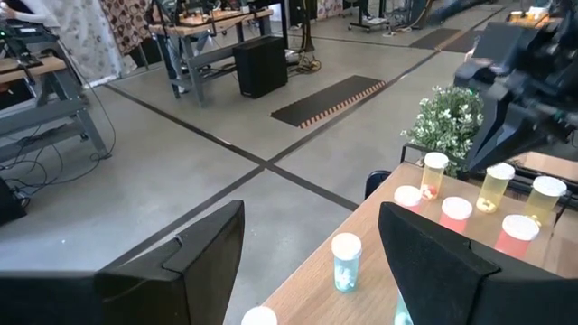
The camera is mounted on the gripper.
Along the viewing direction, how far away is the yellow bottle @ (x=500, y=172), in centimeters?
I'd estimate 35.1 cm.

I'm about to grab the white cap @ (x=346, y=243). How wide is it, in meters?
The white cap @ (x=346, y=243): about 0.027 m.

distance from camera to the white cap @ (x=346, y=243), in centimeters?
Approximately 27.9 cm.

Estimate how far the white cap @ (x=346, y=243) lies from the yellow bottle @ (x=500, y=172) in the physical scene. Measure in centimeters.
I'd say 22.4 cm.

